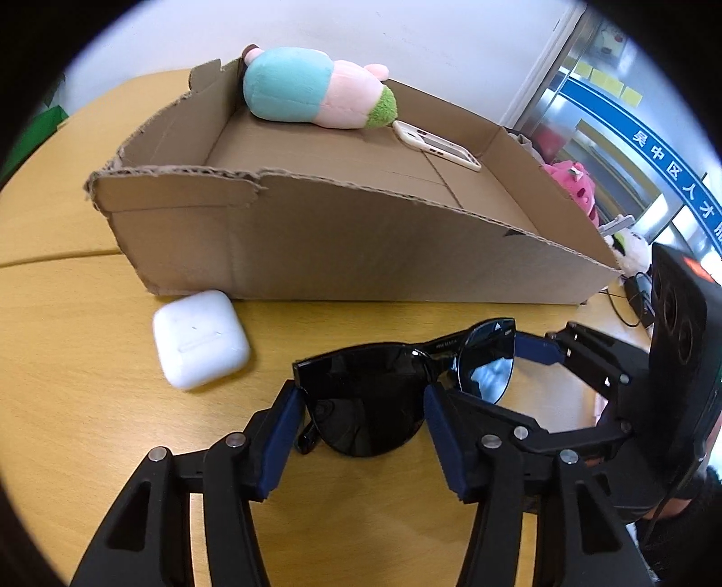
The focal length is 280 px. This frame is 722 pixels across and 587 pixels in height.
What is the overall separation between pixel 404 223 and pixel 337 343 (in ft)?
0.245

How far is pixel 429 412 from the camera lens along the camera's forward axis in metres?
0.107

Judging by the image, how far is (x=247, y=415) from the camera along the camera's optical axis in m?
0.112

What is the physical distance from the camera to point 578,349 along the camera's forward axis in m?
0.137

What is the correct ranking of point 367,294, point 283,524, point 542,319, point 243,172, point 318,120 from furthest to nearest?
point 318,120 → point 542,319 → point 367,294 → point 283,524 → point 243,172

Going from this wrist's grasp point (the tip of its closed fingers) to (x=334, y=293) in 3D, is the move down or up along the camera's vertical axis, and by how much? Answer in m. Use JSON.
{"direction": "up", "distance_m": 0.045}

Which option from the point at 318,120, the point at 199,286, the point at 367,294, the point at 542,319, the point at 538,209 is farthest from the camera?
the point at 538,209

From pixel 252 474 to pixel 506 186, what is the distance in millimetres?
496

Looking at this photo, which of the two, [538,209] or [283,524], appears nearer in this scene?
[283,524]

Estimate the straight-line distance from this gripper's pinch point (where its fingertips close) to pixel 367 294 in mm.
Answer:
51

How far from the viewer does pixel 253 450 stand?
0.071 meters

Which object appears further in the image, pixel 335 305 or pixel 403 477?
pixel 335 305

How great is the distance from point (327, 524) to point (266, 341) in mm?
94

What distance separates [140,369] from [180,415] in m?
0.032

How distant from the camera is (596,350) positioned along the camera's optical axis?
136 millimetres

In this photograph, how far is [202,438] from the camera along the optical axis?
98 mm

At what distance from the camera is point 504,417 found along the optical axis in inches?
4.28

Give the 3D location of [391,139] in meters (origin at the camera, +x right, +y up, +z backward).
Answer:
(0.039, 0.239, -0.330)

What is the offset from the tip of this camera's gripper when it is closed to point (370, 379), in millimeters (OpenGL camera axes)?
(3, 7, 18)

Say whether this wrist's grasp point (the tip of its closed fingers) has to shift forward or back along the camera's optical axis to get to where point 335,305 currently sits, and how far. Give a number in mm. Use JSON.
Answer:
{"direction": "forward", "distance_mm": 28}

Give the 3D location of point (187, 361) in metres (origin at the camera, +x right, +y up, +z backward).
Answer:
(-0.074, -0.020, -0.097)

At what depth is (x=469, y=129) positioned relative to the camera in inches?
14.99

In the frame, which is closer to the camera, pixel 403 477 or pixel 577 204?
pixel 403 477

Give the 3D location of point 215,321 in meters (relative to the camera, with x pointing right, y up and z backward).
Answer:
(-0.066, -0.004, -0.111)

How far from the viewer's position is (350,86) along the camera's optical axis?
23.0 cm

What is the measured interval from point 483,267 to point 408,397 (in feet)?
0.269

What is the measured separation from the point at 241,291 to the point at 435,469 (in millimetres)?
135
